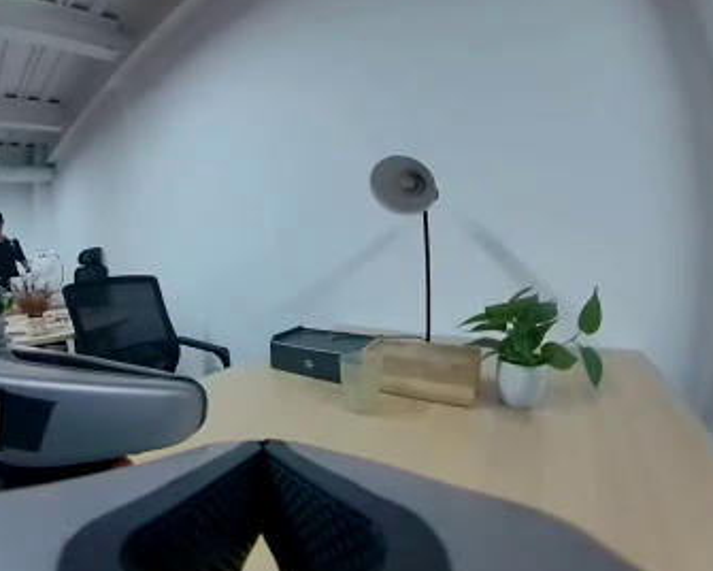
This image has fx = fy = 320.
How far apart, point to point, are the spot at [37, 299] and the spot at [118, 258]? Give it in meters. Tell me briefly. Estimated: 1.36 metres.
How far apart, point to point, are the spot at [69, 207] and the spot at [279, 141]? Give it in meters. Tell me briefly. Estimated: 3.11 metres.
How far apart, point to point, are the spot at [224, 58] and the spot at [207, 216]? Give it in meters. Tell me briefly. Estimated: 0.83 metres.
